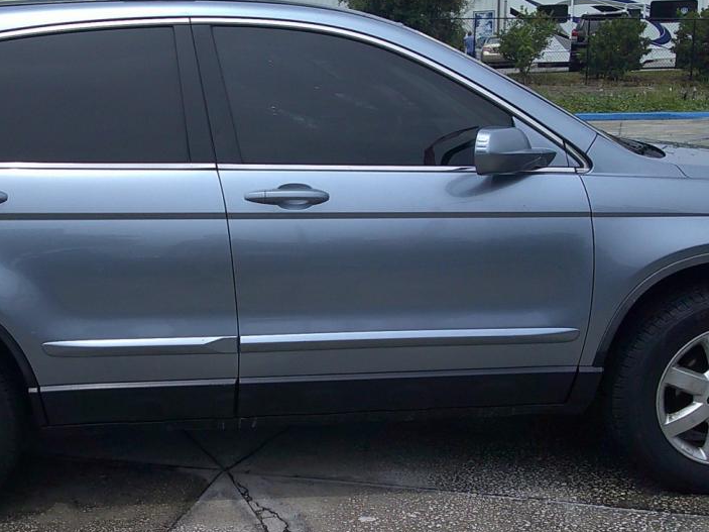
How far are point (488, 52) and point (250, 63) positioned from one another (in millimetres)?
31188

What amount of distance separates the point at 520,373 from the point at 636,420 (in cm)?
47

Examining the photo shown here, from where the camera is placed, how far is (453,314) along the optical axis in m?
4.01

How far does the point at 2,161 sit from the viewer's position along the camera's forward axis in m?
3.74

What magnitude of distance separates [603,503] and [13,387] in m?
2.28

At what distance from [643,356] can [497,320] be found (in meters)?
0.56

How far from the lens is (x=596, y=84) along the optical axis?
97.2 ft

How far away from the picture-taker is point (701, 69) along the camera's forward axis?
27.1 m

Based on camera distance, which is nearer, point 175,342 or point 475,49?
point 175,342

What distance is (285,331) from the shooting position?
12.7 feet

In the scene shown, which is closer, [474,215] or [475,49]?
[474,215]

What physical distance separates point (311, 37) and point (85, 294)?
4.16 feet

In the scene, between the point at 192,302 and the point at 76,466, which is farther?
the point at 76,466

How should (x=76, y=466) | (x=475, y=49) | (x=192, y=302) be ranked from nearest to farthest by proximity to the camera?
(x=192, y=302) → (x=76, y=466) → (x=475, y=49)

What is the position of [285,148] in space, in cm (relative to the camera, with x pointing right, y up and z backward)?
(-25, 42, -393)

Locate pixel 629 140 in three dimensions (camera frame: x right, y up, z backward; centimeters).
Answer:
(114, 51, -469)

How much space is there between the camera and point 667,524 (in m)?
4.01

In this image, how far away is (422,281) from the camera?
396cm

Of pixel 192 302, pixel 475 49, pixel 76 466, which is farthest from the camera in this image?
pixel 475 49

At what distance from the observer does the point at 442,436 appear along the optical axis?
489 centimetres

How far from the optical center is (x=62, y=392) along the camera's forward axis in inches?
149

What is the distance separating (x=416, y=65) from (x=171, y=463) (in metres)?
1.94

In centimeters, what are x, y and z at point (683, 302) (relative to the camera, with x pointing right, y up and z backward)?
(121, -14, -414)
